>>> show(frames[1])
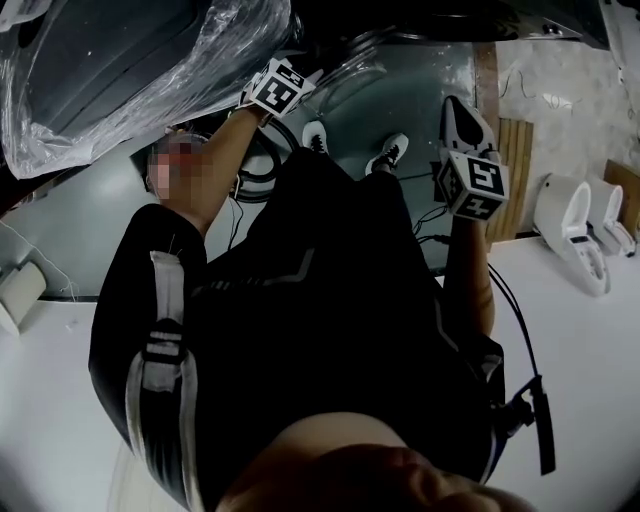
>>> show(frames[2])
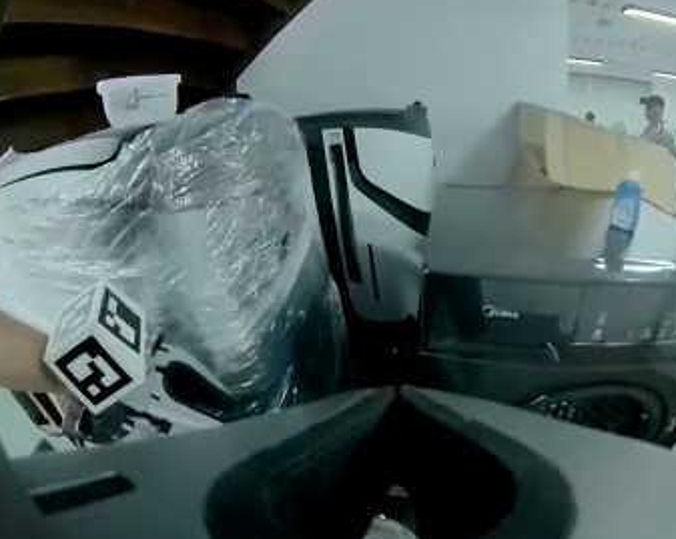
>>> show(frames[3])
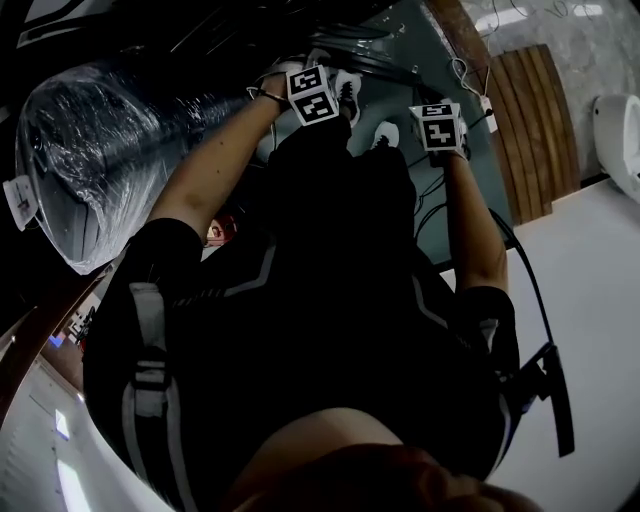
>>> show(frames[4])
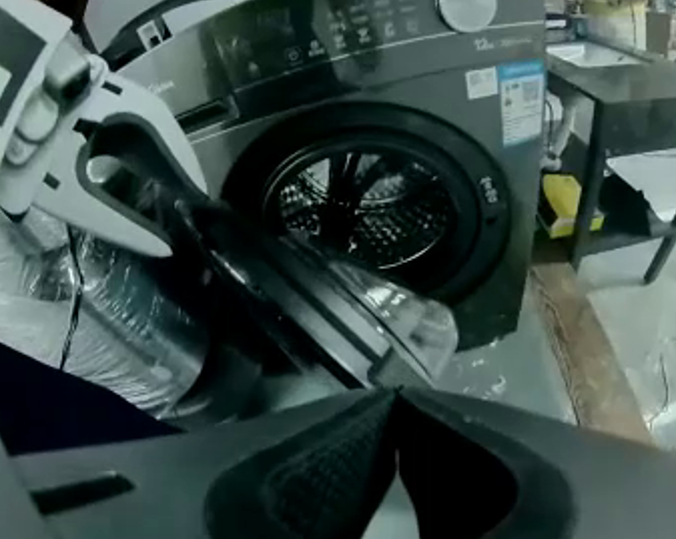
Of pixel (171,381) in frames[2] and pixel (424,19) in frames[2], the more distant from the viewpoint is pixel (424,19) in frames[2].
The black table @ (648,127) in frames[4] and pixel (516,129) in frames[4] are 50 centimeters apart.
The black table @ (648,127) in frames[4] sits 42 centimeters from the camera.
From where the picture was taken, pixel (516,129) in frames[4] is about 32 centimeters away.
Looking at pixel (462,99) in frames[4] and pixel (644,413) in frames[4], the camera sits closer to pixel (462,99) in frames[4].
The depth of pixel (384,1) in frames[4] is 24 centimeters.
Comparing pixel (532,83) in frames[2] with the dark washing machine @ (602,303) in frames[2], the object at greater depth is pixel (532,83) in frames[2].
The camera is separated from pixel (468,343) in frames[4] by 74 centimeters.
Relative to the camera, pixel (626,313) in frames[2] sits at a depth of 28 centimeters.
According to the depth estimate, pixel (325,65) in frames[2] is 131 centimeters from the camera.
